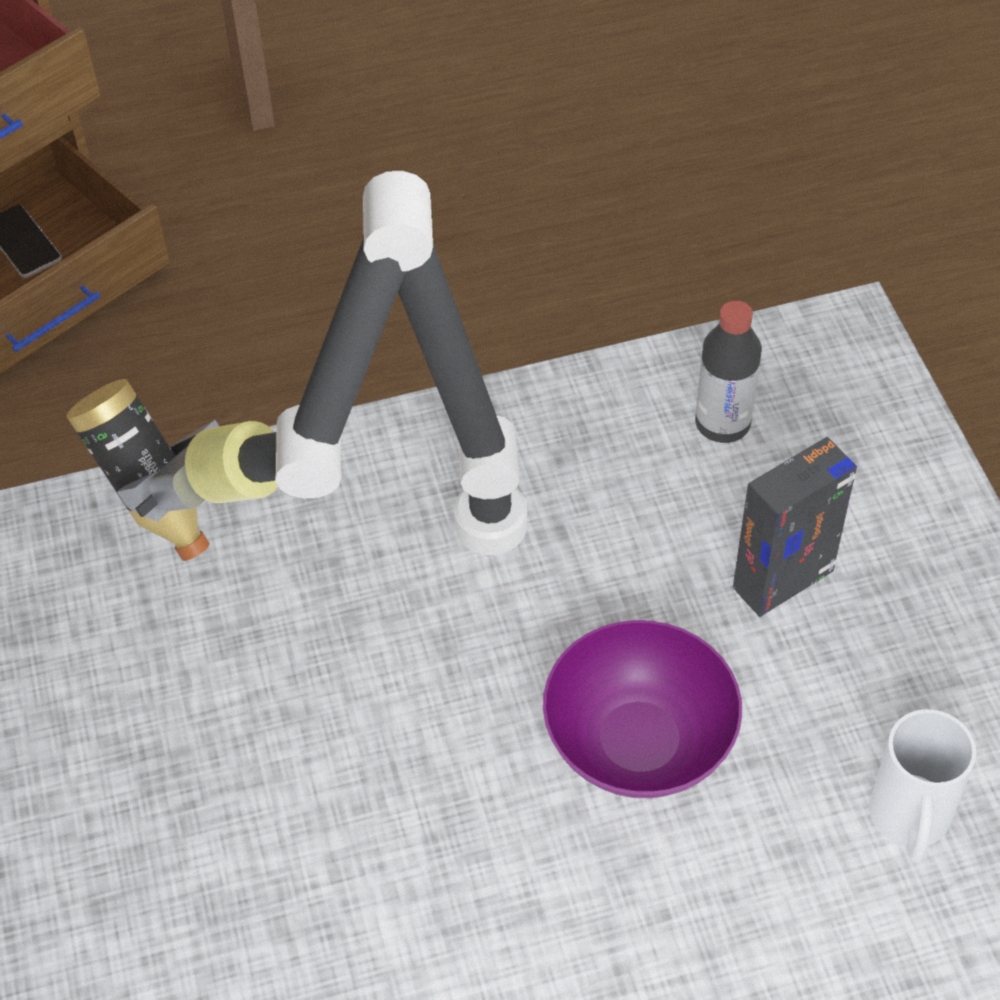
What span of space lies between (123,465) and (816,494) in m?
0.610

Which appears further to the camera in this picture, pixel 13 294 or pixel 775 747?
pixel 13 294

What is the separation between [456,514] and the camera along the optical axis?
178.3 cm

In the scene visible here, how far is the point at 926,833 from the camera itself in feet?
4.994

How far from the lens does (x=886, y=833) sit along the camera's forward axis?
1.611 metres

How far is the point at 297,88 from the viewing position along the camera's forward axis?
3.411m

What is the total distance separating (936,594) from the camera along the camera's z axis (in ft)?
5.770

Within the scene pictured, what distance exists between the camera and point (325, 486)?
153.8cm

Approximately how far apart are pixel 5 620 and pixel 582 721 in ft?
1.798

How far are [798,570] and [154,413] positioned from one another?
1.512 metres

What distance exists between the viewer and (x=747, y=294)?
3101 mm

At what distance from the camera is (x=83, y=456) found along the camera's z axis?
293.2 cm

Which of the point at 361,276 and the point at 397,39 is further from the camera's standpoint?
the point at 397,39

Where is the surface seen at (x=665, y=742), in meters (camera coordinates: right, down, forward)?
(0.146, 0.214, 1.669)

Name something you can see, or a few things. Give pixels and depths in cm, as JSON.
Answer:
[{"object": "box", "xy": [793, 525], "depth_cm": 164.7}]

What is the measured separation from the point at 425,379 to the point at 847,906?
1579 millimetres

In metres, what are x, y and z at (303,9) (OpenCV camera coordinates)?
(-0.368, -0.919, 3.537)

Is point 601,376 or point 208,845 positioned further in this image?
point 601,376
